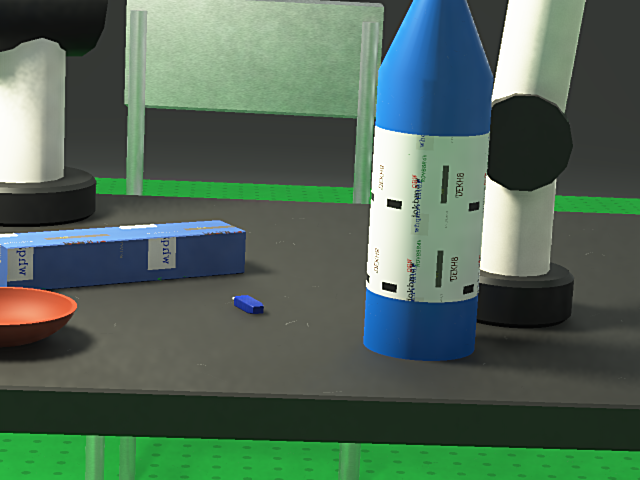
For this image, is the box at (120, 255) less than 0.5 metres away from the camera? (Y/N) -> N
Report the depth value at the plug at (248, 304). Use metres. -> 1.172 metres
From the camera's point of view, is the spot at pixel (488, 309) more than 1.5 metres away? (Y/N) -> N
